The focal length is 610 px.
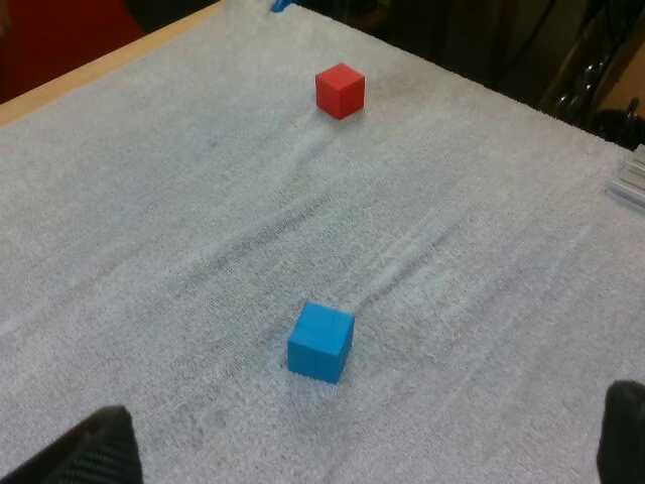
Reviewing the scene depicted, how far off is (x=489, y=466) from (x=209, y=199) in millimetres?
319

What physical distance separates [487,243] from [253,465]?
263mm

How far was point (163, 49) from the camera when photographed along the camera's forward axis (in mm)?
692

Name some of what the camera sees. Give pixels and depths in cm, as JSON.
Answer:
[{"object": "red cube", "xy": [340, 90], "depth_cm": 60.6}, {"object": "blue cube", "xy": [320, 342], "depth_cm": 41.3}]

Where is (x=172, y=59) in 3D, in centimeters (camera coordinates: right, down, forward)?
(-17.9, -21.3, 68.1)

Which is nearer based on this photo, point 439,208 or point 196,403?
point 196,403

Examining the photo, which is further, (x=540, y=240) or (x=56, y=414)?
(x=540, y=240)

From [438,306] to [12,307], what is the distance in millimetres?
326

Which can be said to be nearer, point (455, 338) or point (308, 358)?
point (308, 358)

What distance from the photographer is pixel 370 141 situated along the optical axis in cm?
60.2

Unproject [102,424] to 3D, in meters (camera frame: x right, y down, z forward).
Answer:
(-0.032, 0.023, 0.084)

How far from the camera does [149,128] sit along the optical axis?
607 mm

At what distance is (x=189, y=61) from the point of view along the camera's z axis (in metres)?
0.680

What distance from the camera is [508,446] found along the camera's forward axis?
0.407 metres

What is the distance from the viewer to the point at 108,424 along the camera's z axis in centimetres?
8.5

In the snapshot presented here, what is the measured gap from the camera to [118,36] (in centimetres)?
102.4

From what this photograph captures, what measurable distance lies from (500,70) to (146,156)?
99.4 centimetres

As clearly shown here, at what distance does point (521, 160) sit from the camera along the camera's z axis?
0.589 m
